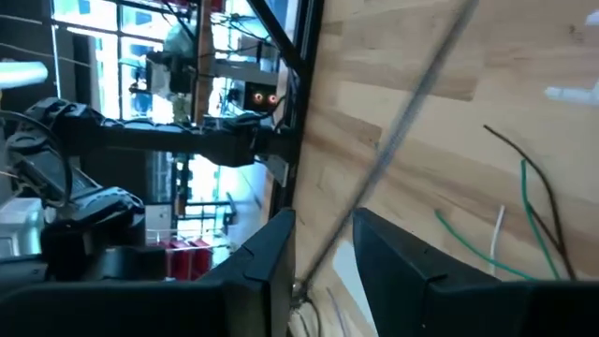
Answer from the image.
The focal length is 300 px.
Q1. Depth to the ziptie at 393,149, please.
A1. 35.1 cm.

Q2. Which way is the ziptie at 393,149 from the fingertips, left or right, and how far?
A2. Right by 9.5 cm.

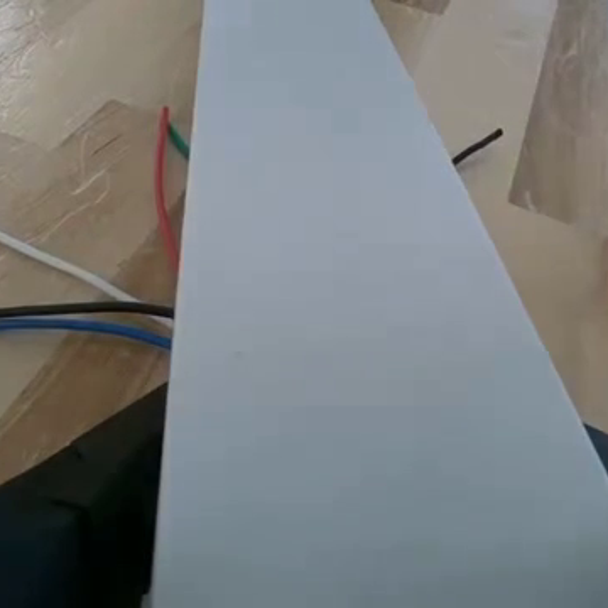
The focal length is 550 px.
Q3. Depth to the flat white strip at 348,338, please.
A3. 7.8 cm.

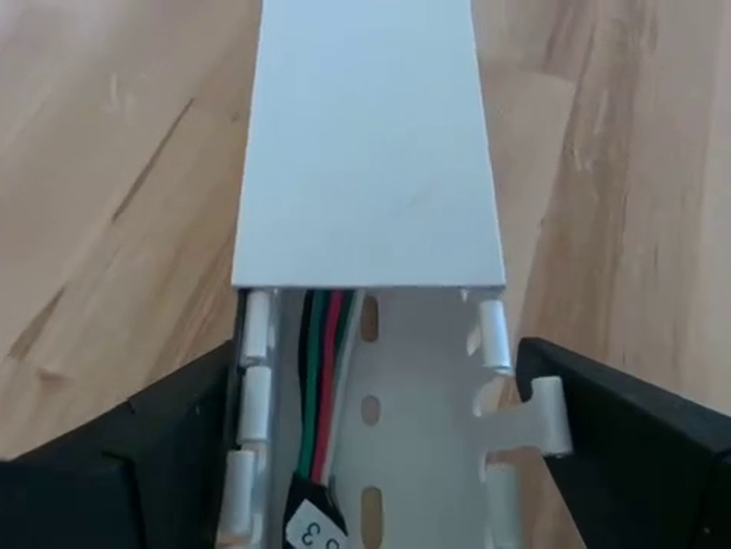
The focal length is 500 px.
Q4. Depth to the flat cover at 367,145, please.
A4. 10.1 cm.

